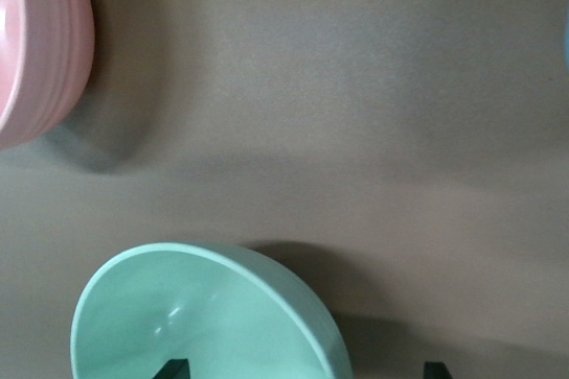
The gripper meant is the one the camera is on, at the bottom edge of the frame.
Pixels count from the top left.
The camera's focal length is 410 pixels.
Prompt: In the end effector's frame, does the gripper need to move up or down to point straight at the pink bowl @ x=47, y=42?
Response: Up

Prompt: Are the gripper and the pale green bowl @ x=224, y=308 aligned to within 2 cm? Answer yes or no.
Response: No

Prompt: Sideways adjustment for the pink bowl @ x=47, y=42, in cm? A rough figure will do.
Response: 11 cm left

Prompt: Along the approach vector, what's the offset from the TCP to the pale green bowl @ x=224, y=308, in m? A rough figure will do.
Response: ~0.05 m

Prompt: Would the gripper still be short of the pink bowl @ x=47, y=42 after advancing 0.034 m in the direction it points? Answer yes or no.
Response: No

